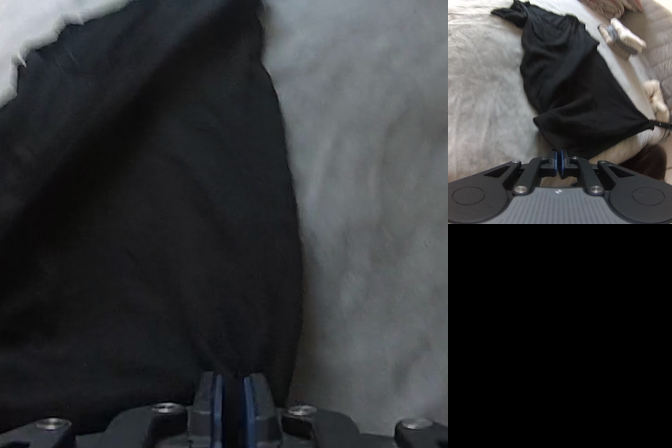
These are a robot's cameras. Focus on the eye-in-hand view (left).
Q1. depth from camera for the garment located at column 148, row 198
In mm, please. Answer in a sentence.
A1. In this image, the depth of the garment located at column 148, row 198 is roughly 344 mm.

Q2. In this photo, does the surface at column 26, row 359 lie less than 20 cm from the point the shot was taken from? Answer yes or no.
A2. No

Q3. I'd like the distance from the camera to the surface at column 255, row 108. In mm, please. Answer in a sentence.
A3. Looking through the camera, the surface at column 255, row 108 is about 335 mm away.

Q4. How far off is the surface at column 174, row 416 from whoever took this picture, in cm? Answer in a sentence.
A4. The surface at column 174, row 416 has a depth from the camera of 9.9 cm.

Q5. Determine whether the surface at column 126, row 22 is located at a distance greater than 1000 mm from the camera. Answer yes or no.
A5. No

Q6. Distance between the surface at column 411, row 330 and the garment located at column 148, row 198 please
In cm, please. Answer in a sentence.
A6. The vector from the surface at column 411, row 330 to the garment located at column 148, row 198 has a length of 19.5 cm.

